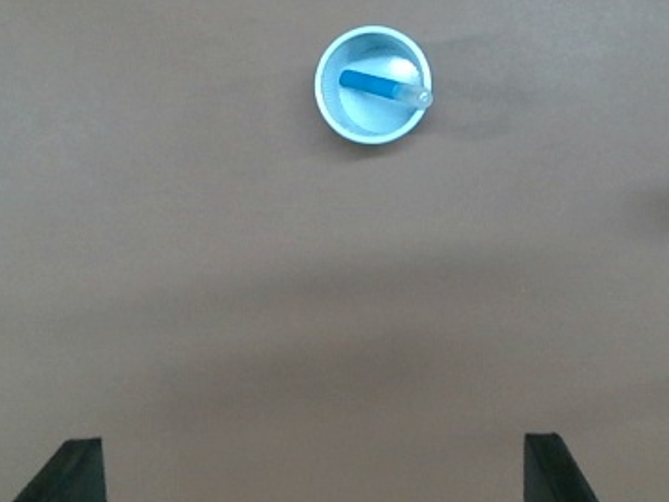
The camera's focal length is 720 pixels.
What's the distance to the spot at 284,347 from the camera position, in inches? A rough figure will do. 27 in
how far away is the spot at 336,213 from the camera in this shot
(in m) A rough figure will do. 0.66 m
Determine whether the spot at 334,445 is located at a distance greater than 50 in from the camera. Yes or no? No
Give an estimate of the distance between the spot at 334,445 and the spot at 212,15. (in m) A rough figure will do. 0.42 m
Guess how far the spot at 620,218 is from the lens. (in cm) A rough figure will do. 62 cm
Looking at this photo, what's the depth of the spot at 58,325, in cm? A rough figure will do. 73 cm
